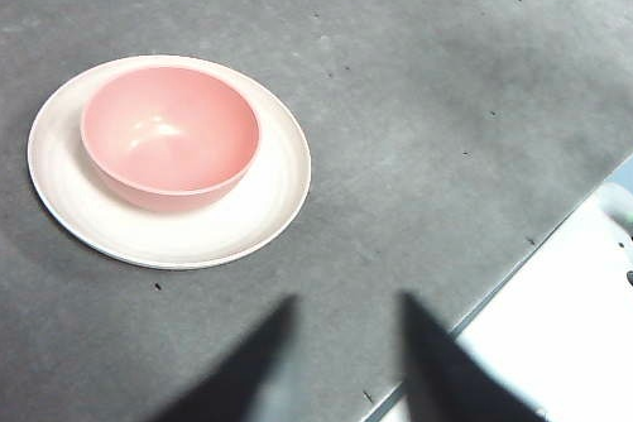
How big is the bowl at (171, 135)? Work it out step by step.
Actual span ≈ 12.5 cm
Edge pixels: (82, 139), (258, 139)
Apparent span = 258 - 82 = 176 px
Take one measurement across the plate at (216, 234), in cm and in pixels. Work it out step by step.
Actual span ≈ 20.5 cm
Edge pixels: (28, 162), (310, 162)
Apparent span = 310 - 28 = 282 px
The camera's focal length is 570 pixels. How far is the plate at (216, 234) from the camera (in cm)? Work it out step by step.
Distance = focal length · actual span / apparent span = 570 · 20.5 / 282 = 41.4 cm
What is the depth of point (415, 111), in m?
0.58
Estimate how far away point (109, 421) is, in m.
0.33
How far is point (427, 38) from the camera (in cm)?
67.2
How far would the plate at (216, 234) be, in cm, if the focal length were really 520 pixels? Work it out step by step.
Distance = focal length · actual span / apparent span = 520 · 20.5 / 282 = 37.8 cm
